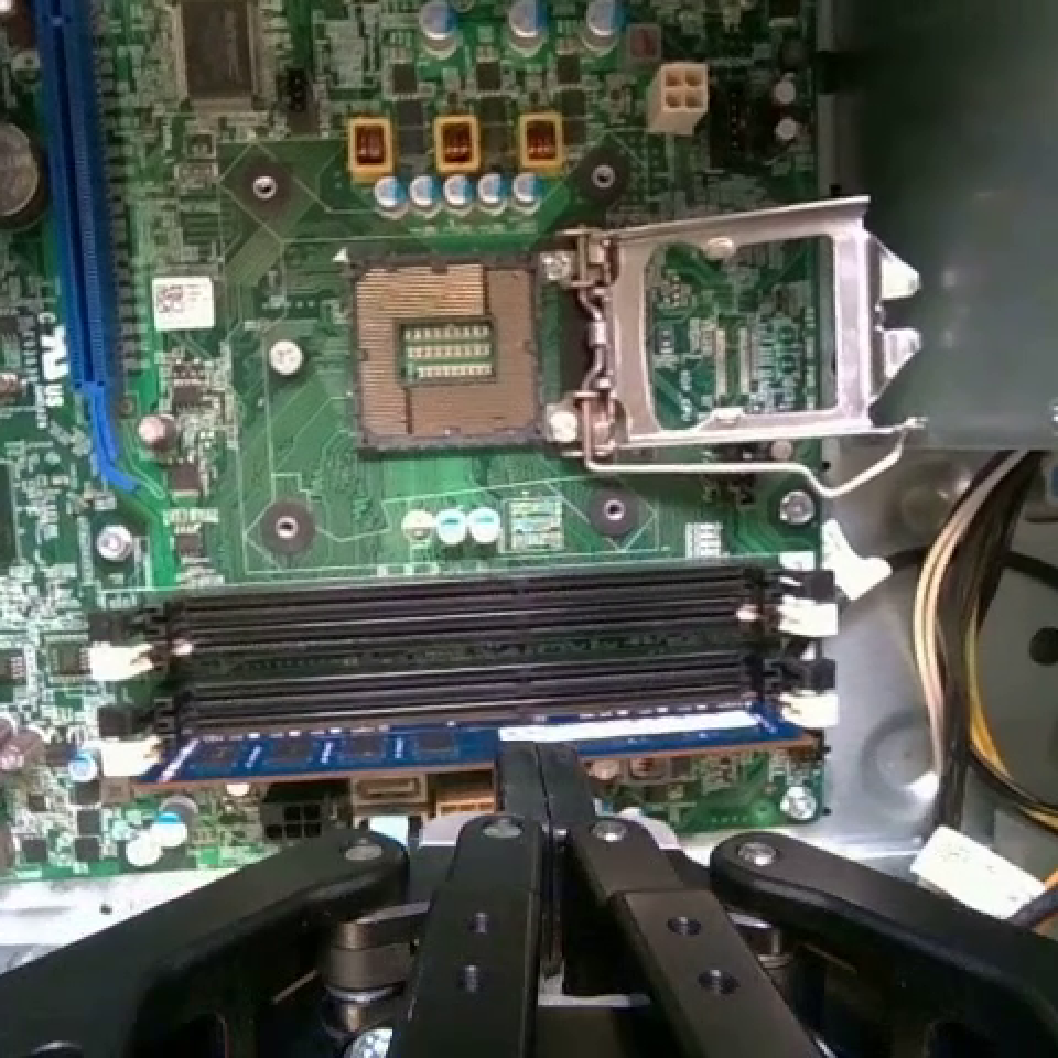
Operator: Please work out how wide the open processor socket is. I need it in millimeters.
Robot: Approx. 39 mm
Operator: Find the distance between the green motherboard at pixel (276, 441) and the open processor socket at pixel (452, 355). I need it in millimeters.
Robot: Approx. 44 mm
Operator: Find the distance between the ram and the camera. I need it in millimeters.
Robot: Approx. 186 mm
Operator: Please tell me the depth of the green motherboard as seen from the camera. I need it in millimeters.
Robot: Approx. 196 mm
